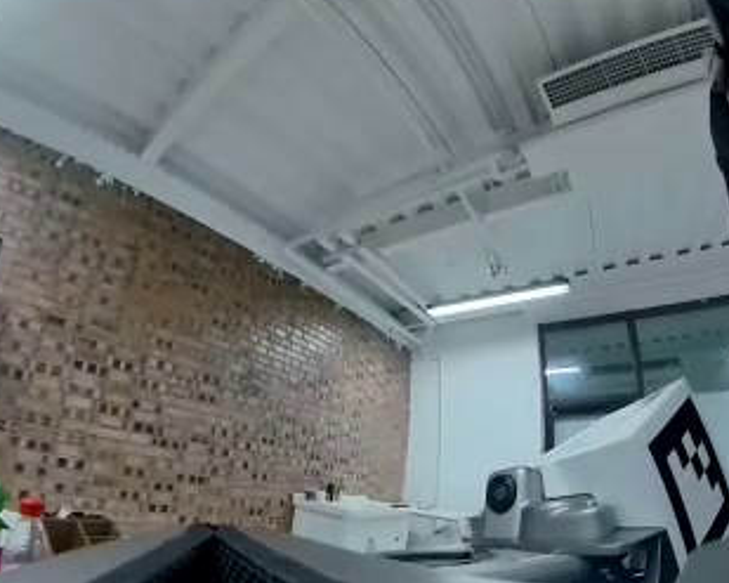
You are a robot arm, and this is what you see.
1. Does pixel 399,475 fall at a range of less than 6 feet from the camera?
nope
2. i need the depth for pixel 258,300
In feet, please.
about 8.0 feet
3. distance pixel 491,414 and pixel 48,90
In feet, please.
about 14.8 feet
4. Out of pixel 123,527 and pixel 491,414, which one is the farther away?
pixel 491,414
